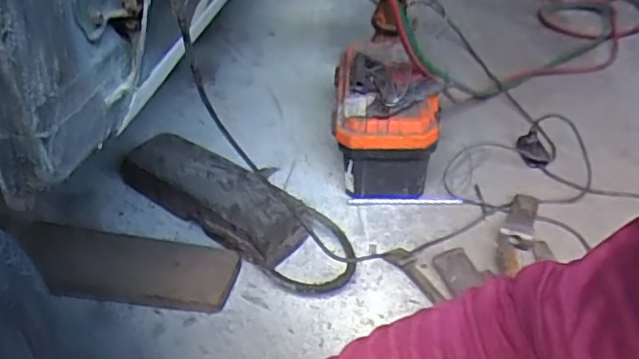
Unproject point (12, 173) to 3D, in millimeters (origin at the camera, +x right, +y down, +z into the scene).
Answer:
(-317, -6, 608)

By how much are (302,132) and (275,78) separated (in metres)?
0.316

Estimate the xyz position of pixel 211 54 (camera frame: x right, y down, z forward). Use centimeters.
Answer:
(-32.5, -37.5, 178.7)

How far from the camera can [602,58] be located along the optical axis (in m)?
2.075

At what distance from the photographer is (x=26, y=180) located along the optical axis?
2.037 ft

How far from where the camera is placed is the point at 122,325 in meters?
1.044

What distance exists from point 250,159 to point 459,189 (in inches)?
19.05

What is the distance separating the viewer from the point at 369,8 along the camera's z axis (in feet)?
6.631

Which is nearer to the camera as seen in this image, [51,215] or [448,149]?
[51,215]

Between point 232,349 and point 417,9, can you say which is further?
point 417,9

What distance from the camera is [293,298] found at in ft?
3.580

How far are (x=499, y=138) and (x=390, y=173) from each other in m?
0.419

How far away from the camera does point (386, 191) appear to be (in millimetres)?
1313

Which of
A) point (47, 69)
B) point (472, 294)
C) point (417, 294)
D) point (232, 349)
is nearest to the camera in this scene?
point (472, 294)

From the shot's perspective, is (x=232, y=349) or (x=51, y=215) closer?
(x=232, y=349)

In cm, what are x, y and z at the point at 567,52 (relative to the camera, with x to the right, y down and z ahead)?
(78.9, -40.4, 194.8)

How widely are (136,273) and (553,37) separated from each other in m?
1.640

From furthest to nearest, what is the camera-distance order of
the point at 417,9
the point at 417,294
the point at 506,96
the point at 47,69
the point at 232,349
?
the point at 417,9 → the point at 506,96 → the point at 417,294 → the point at 232,349 → the point at 47,69

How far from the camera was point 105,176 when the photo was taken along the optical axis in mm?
1358

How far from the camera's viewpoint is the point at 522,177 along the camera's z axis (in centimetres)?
145.5

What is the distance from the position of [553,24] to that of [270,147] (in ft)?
4.291

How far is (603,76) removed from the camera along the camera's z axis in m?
1.843

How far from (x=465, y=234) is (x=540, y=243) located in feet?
0.477
